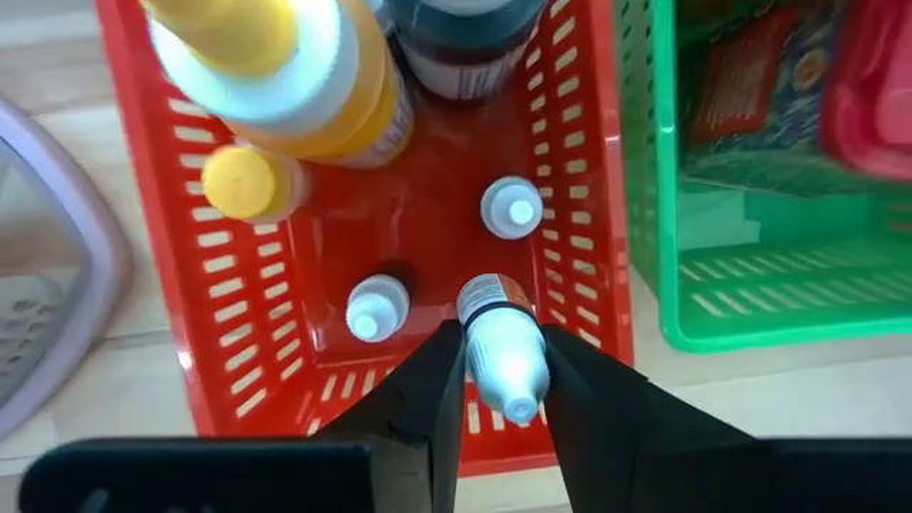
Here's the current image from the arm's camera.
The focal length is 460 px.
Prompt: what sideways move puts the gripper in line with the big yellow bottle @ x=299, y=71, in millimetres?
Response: left: 33

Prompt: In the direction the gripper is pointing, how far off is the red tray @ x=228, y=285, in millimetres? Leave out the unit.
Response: 23

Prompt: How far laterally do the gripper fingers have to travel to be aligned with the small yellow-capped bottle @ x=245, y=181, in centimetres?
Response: left: 5.6

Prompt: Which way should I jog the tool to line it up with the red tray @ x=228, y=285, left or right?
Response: left

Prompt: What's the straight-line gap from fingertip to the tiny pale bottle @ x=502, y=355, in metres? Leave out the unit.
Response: 0.021

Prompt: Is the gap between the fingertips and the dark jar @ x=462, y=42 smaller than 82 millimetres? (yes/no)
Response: Yes

